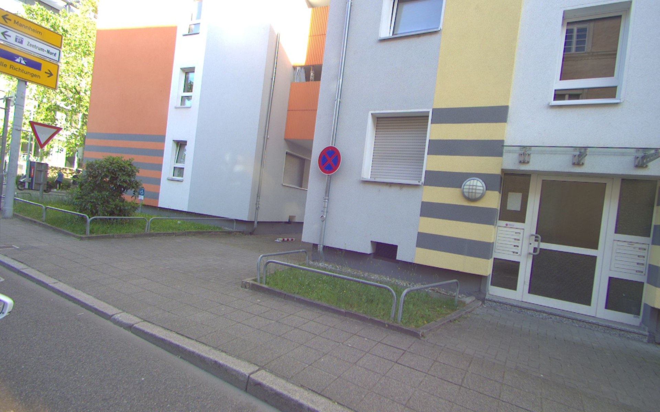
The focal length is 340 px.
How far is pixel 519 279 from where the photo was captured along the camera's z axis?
5.76 meters

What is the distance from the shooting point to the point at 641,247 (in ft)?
16.7

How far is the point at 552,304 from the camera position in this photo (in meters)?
5.60

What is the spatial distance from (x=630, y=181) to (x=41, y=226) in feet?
41.7

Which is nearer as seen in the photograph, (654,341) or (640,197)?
(654,341)

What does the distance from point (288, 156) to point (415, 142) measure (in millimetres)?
8377

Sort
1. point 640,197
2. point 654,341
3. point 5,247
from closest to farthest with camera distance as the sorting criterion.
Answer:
point 654,341 → point 640,197 → point 5,247

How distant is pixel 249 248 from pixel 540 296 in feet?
22.5

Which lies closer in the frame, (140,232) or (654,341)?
(654,341)

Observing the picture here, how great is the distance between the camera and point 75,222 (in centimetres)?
909

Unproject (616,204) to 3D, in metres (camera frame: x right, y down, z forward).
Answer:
(4.40, -0.15, 5.24)

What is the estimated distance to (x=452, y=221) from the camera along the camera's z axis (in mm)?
6005

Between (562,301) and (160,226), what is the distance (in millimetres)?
9983

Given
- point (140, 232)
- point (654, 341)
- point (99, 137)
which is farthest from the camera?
point (99, 137)

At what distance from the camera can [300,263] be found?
7.90m

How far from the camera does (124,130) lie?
1482 cm

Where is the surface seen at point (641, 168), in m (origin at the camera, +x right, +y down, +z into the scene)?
(4.41, -0.64, 4.83)

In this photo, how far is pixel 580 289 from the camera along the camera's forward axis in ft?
17.8

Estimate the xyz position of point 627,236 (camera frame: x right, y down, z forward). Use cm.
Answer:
(449, 31, 514)

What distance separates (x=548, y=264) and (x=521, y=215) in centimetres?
88

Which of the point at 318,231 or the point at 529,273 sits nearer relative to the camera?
the point at 529,273

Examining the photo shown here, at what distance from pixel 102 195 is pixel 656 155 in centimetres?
1148

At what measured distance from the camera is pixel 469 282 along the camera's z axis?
19.5ft
